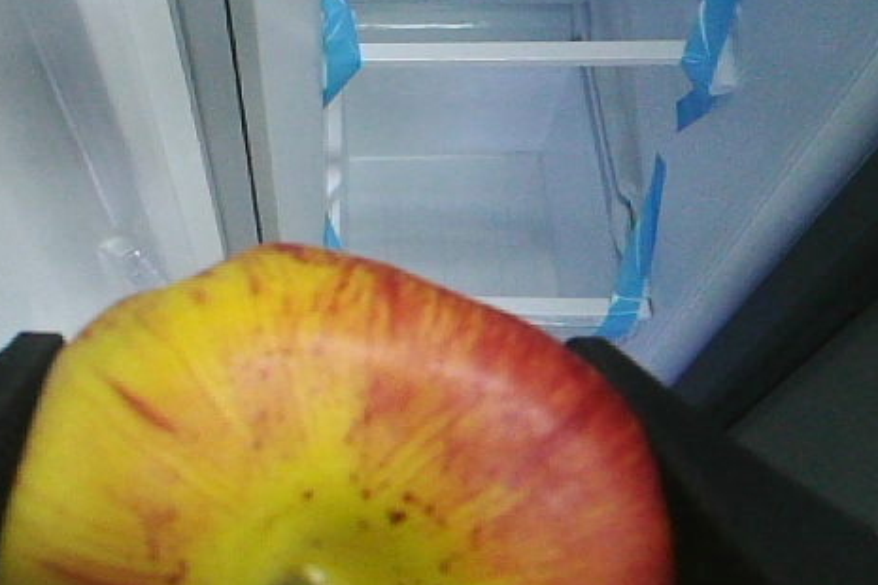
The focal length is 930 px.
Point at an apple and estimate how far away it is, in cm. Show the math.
Position in the image: (301, 450)
Edges: (25, 449), (648, 449)
Apparent size = 648 - 25 = 623 px
True size ≈ 5.8 cm
Depth = focal length · true size / apparent size = 930 · 5.8 / 623 = 8.7 cm
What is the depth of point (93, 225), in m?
0.421
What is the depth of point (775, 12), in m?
0.622
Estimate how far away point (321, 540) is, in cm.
8.0
